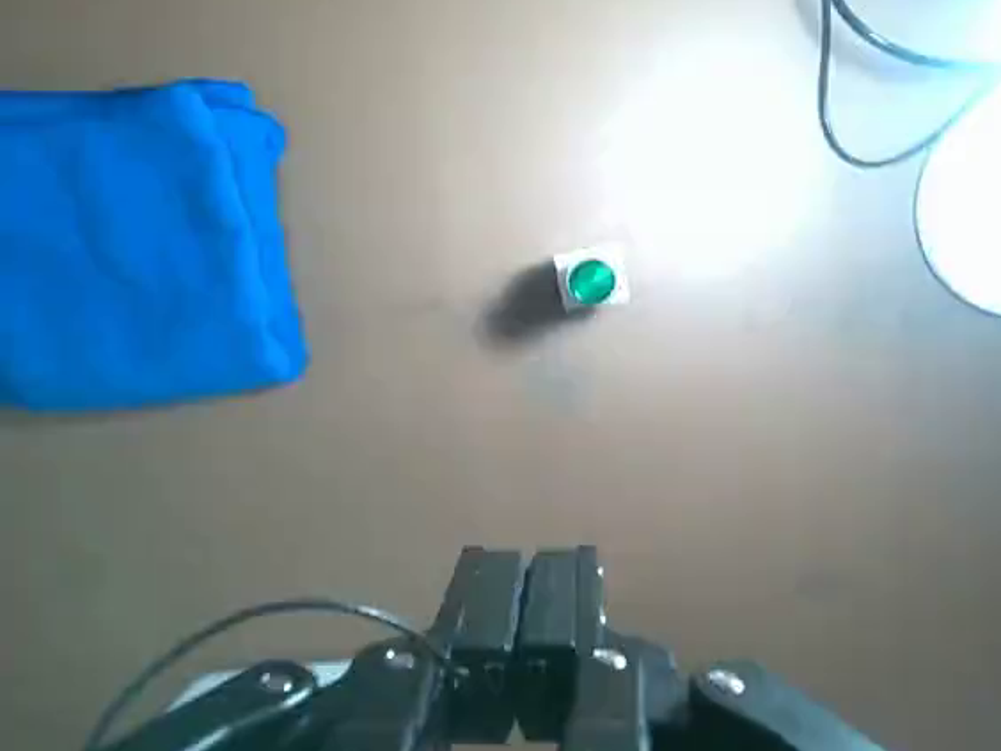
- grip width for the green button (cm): 2.3
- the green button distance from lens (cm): 34.2
